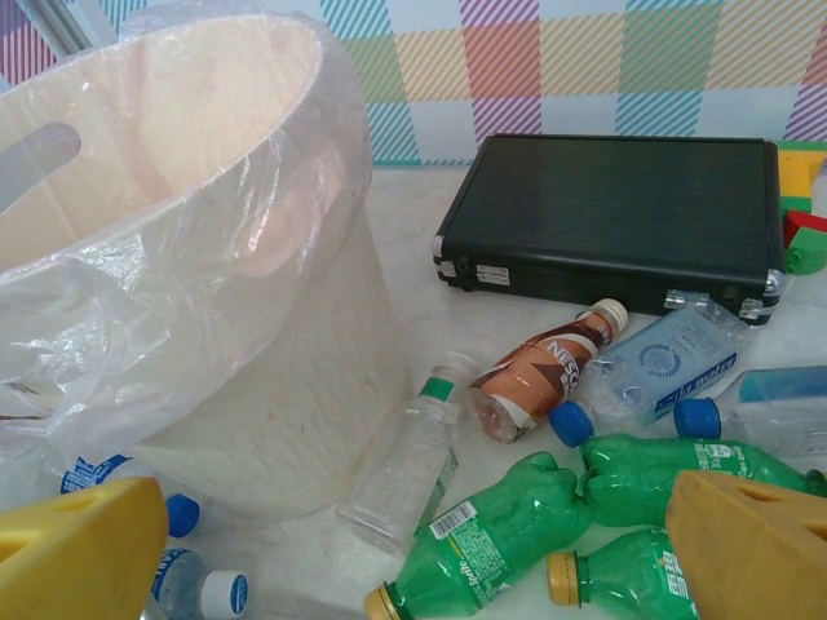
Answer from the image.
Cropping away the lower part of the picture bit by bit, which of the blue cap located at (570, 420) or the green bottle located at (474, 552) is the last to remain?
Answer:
the blue cap
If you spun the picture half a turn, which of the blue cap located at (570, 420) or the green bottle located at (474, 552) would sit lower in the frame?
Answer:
the blue cap
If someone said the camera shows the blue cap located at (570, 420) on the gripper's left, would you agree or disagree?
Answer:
disagree
